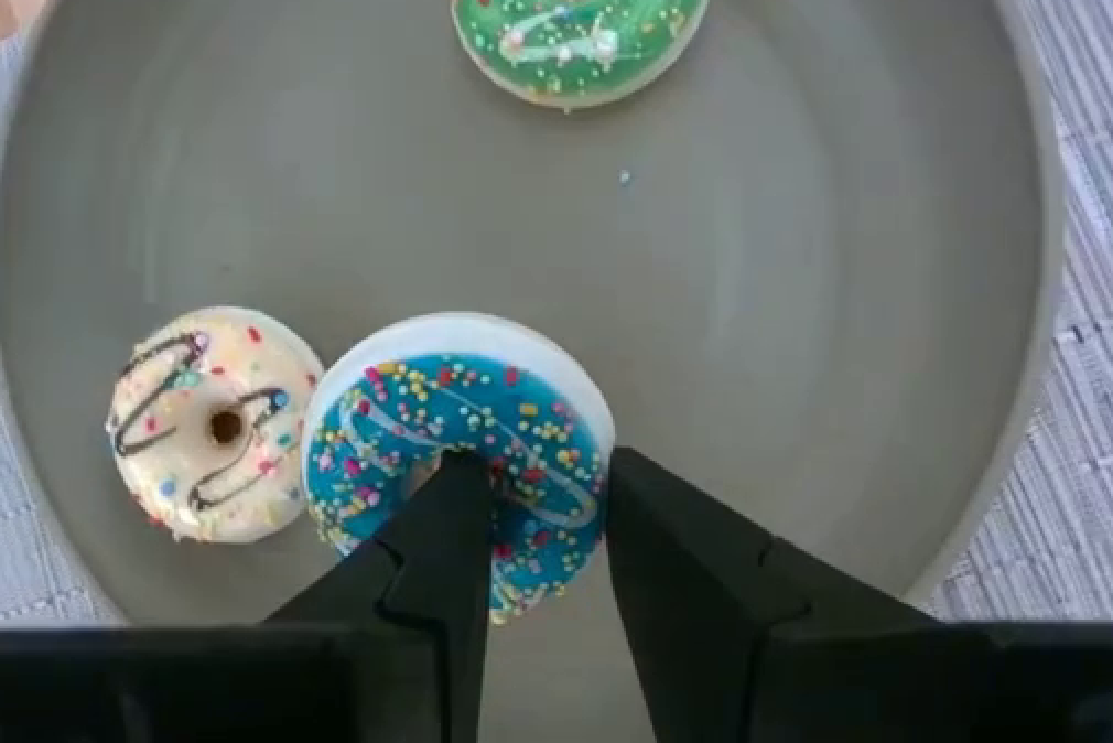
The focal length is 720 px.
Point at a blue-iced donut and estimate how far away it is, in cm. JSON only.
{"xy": [523, 417], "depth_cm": 9.4}
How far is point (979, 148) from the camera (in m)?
0.12
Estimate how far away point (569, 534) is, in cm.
10.0
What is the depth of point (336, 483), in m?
0.10
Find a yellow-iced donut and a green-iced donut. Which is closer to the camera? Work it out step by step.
Yellow-iced donut: pixel (214, 426), depth ≈ 15.0 cm
Green-iced donut: pixel (576, 12), depth ≈ 12.7 cm
Depths: 12.7 < 15.0
Answer: green-iced donut
